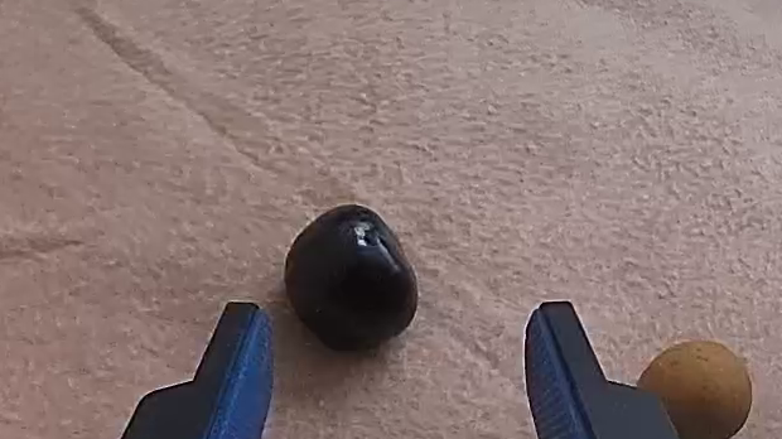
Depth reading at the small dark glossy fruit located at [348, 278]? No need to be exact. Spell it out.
fourteen centimetres

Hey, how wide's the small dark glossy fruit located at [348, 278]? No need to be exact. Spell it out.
two centimetres

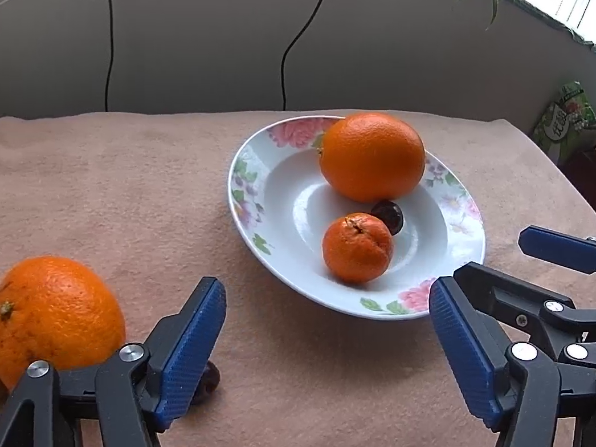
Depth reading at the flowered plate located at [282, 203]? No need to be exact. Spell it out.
twenty-three centimetres

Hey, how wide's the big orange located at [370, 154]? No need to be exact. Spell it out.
seven centimetres

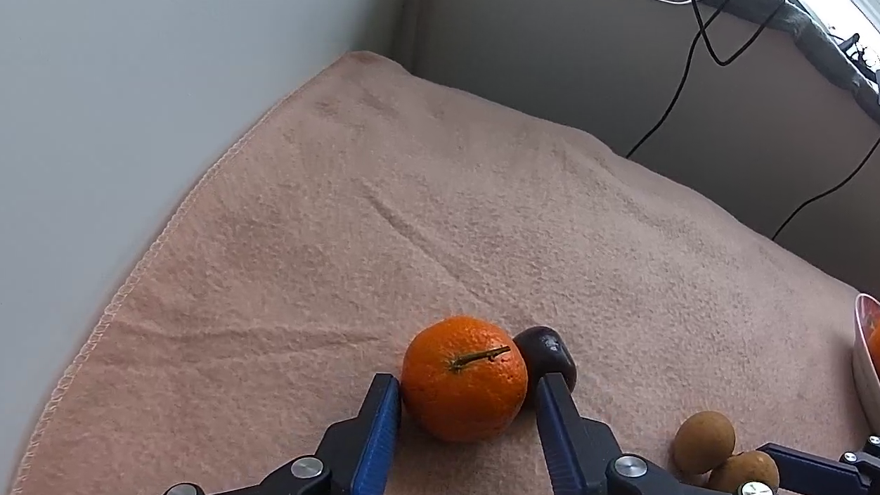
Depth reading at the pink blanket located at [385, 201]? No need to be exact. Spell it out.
eighteen centimetres

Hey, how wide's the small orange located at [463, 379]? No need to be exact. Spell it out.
three centimetres

